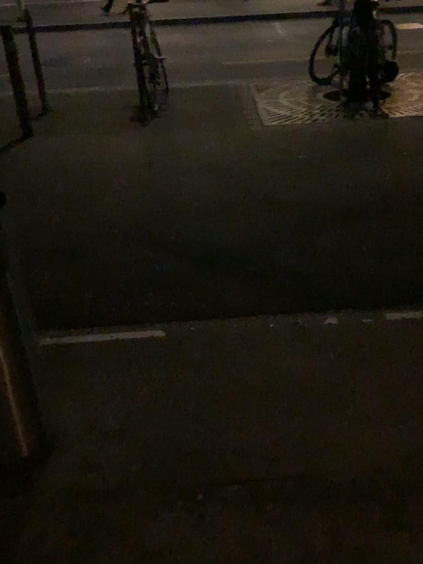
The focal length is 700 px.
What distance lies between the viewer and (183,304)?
3.36 meters

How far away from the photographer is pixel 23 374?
2056 millimetres

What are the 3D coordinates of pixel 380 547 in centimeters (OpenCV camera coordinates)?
(43, 68, 175)

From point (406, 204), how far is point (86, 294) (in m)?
2.11

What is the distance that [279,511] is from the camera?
6.20ft

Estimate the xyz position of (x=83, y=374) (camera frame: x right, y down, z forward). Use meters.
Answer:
(-0.47, 0.34, 2.59)

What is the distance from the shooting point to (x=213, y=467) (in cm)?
206

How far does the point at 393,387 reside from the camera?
2363 mm

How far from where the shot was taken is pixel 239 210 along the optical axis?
14.6ft

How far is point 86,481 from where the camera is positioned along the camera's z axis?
81.0 inches

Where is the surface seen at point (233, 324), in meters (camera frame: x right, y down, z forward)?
(0.09, 0.17, 2.83)

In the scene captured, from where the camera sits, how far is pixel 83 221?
4447 mm

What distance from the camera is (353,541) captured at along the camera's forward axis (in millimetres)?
1774

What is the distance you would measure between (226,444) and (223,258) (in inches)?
70.7
